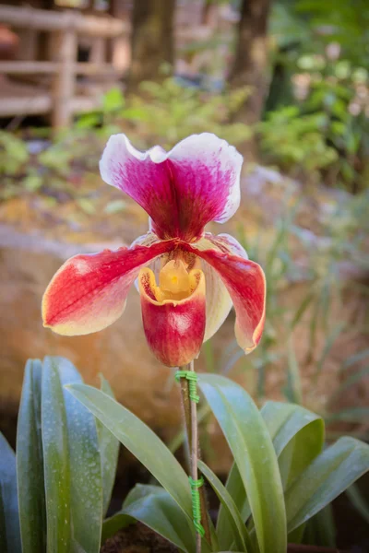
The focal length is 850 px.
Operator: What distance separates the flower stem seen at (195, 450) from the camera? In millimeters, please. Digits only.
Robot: 402
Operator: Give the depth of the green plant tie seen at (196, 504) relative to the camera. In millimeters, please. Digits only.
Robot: 405
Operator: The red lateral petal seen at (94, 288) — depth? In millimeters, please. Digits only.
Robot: 399
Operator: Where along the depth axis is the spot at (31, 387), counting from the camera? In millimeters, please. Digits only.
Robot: 463
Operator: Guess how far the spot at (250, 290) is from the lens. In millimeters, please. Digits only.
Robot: 385
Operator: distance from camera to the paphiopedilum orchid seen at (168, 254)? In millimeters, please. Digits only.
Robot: 408
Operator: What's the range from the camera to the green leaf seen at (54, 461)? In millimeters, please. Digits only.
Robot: 416
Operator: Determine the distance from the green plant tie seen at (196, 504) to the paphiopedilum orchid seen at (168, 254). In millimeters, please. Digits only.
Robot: 120
